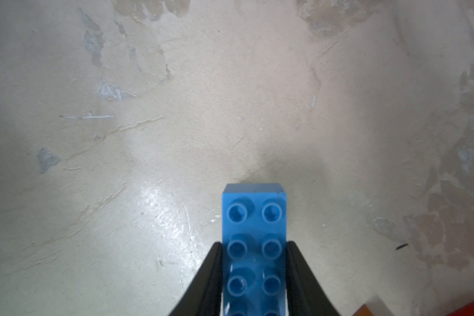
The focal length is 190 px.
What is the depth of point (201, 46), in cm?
14.8
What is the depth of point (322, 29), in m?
0.153
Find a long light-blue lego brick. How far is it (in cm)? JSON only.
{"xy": [253, 203], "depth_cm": 9.2}
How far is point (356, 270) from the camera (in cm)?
15.7
